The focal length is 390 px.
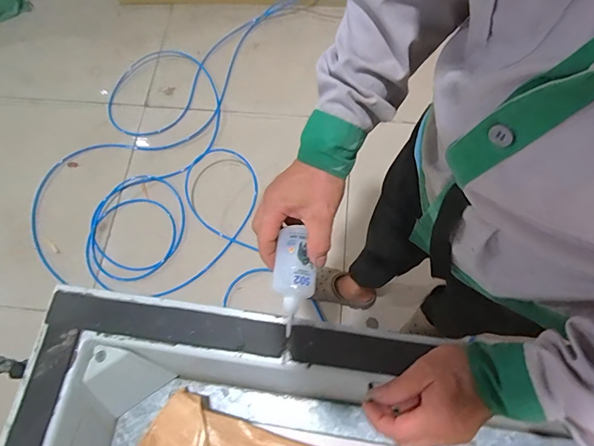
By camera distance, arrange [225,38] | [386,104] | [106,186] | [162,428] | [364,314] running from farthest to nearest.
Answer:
1. [225,38]
2. [106,186]
3. [364,314]
4. [162,428]
5. [386,104]

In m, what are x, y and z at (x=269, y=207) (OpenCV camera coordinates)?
(-0.029, -0.016, 0.406)

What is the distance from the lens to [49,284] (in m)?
1.350

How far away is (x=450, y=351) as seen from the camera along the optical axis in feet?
1.230

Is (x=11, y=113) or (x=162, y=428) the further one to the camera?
(x=11, y=113)

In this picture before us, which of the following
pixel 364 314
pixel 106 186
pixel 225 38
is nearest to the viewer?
pixel 364 314

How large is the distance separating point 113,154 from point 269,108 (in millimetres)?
599

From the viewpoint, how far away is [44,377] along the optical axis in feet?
1.364

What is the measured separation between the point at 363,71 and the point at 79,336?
0.417 m

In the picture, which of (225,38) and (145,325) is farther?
(225,38)

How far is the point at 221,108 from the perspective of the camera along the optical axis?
4.817ft

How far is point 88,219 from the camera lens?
1345 mm

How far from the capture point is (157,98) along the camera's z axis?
1.509 meters

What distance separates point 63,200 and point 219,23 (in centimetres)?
93.5

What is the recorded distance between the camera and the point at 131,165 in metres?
1.379

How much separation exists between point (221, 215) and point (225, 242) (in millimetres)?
94

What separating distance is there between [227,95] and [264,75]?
0.170m

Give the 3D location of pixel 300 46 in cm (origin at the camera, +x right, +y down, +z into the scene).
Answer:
(1.2, -71.9, 157.5)

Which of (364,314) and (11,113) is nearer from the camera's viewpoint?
(364,314)

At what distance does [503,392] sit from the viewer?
34.4 centimetres

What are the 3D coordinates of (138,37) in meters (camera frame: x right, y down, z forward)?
(-0.637, -0.744, 1.553)

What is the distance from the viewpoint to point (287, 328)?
0.420 metres

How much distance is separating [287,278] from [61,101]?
150.5 cm
